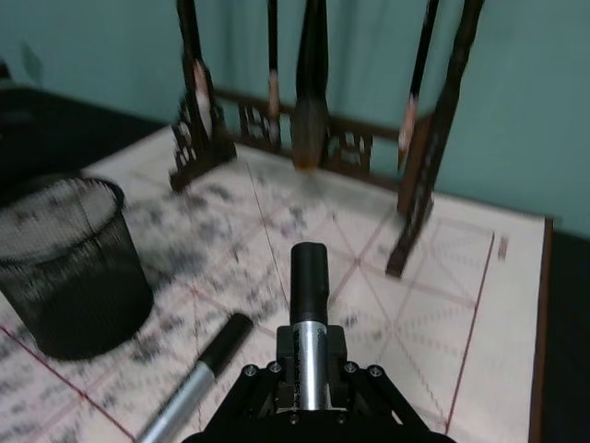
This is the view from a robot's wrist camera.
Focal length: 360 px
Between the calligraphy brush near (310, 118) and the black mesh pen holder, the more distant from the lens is the calligraphy brush.
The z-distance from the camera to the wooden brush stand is 323 mm.
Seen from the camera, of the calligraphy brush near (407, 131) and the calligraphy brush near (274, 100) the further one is the calligraphy brush near (274, 100).
